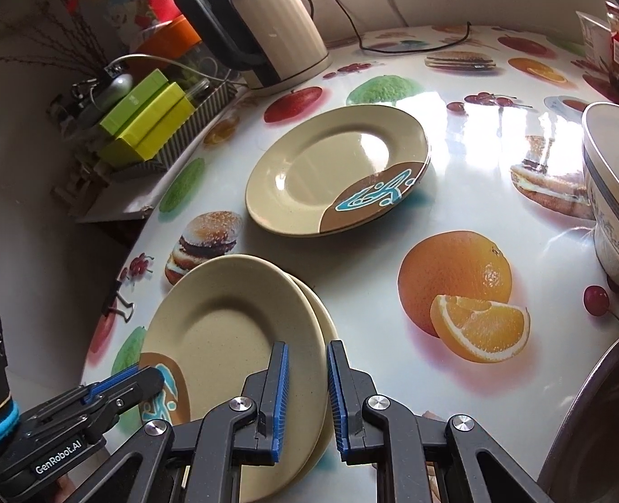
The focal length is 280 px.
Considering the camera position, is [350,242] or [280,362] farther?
[350,242]

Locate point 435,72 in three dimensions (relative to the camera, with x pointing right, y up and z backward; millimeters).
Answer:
(145, 211, -248)

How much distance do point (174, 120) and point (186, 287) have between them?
40.2 cm

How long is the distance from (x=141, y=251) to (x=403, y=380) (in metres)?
0.321

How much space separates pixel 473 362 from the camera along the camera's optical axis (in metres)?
0.108

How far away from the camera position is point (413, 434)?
0.192ft

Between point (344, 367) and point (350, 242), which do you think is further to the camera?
point (350, 242)

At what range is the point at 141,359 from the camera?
0.164 meters

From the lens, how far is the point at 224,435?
6.0 centimetres

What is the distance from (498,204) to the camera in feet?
0.470

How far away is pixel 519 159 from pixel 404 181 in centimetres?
9.8

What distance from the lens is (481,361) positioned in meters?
0.107

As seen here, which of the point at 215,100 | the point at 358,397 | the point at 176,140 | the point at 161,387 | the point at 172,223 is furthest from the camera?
the point at 215,100

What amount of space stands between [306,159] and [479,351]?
19.3 centimetres

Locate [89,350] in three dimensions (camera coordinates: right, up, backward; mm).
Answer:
(-289, -122, -260)

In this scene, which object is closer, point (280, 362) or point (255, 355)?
point (280, 362)

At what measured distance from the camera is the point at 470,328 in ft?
0.385

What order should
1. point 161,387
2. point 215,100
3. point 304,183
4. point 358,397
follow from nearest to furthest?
point 358,397 → point 161,387 → point 304,183 → point 215,100

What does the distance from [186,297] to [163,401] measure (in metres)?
0.075

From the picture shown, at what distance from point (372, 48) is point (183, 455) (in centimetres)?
50.8

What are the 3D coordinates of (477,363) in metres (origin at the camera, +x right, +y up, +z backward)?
(0.081, -0.052, -0.107)

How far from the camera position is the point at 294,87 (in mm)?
359

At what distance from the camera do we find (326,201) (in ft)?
0.619
